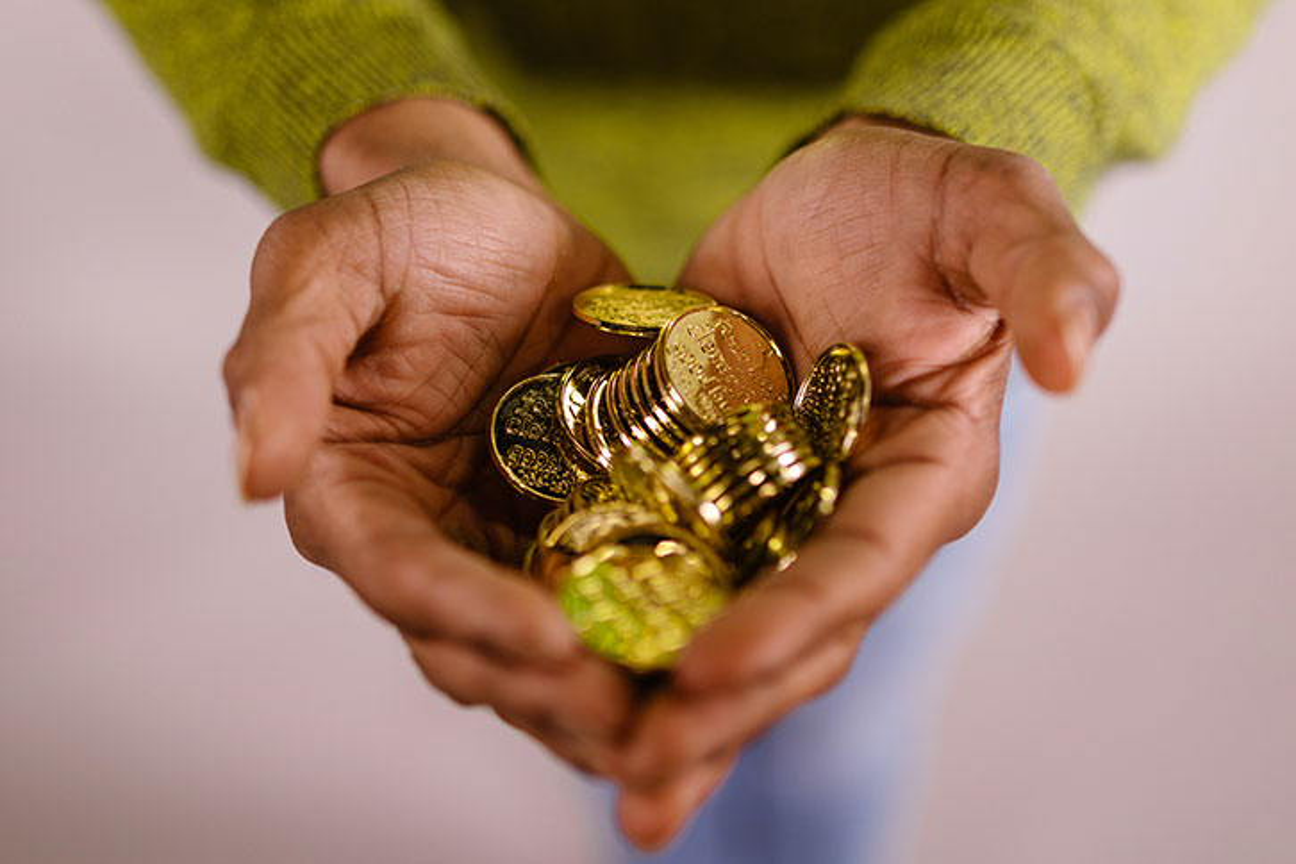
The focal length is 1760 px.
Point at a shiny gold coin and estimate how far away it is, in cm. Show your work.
Location: (639, 602)
Edges: (561, 604), (727, 598)
Size in pixels = √((727 - 561)² + (604 - 598)²) = 166 px
Real size ≈ 3.3 cm
Depth = focal length × real size / size in pixels = 1760 × 3.3 / 166 = 35.0 cm
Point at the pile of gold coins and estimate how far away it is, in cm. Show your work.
Location: (673, 466)
Edges: (563, 609), (777, 345)
Size in pixels = √((777 - 563)² + (609 - 345)²) = 340 px
Real size ≈ 7.3 cm
Depth = focal length × real size / size in pixels = 1760 × 7.3 / 340 = 37.8 cm
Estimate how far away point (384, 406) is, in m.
0.386
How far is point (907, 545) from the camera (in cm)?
34.1
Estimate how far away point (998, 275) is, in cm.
34.3
